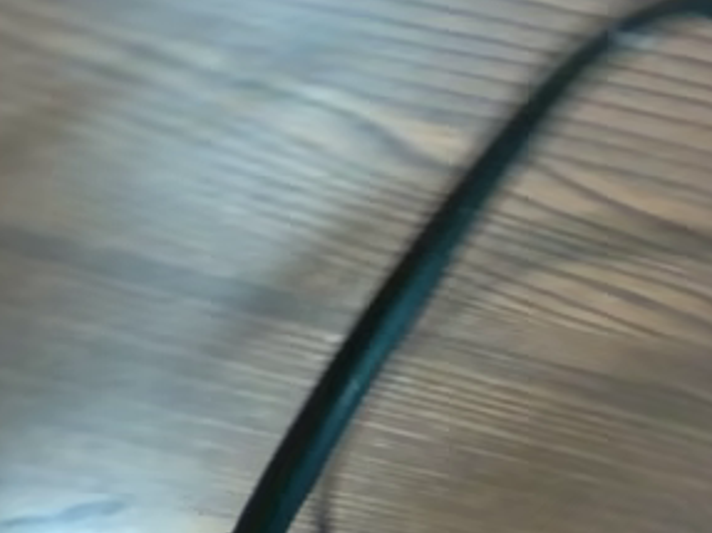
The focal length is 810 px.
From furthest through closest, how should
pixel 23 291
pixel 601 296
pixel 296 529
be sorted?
pixel 601 296 → pixel 296 529 → pixel 23 291

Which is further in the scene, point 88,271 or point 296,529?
point 296,529

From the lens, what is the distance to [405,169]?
297 mm

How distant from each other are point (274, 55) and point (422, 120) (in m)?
0.058

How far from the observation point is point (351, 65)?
0.283 m

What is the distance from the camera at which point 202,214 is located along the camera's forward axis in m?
0.276

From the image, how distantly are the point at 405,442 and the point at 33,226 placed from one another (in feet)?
0.535

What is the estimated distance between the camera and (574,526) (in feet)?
1.162

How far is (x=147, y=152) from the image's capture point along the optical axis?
26.6 centimetres

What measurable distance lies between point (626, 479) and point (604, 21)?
0.185 m

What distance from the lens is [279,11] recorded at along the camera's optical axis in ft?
0.891

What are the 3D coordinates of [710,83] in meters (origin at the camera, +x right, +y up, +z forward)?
(0.129, 0.068, 0.330)

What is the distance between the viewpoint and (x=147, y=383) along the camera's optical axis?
281mm

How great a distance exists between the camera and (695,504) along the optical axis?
0.372 metres

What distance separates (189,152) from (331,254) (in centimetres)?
6.3

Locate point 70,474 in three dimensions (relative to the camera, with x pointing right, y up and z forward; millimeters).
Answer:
(-104, -76, 278)

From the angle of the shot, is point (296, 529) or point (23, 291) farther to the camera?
point (296, 529)

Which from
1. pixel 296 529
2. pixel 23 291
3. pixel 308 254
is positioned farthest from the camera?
pixel 296 529

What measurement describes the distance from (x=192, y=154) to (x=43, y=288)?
6.8cm

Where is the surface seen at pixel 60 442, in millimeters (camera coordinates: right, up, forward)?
(-106, -63, 275)

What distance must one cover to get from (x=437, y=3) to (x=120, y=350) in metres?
0.163

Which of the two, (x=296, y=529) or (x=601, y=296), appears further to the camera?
(x=601, y=296)

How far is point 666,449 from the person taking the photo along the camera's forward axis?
0.361m
